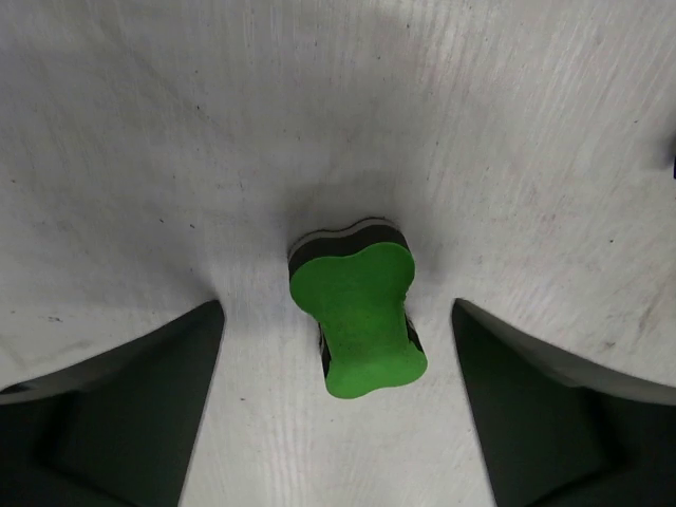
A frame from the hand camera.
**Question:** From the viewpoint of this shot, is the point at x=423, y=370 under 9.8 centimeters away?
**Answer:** no

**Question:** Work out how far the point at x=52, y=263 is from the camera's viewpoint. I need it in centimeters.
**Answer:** 13.0 centimeters

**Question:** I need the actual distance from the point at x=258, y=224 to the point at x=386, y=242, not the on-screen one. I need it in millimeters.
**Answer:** 41 millimeters

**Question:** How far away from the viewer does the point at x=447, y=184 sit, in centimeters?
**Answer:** 13.3 centimeters

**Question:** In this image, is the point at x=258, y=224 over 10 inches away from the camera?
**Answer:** no

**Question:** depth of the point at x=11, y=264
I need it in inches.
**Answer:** 5.1 inches

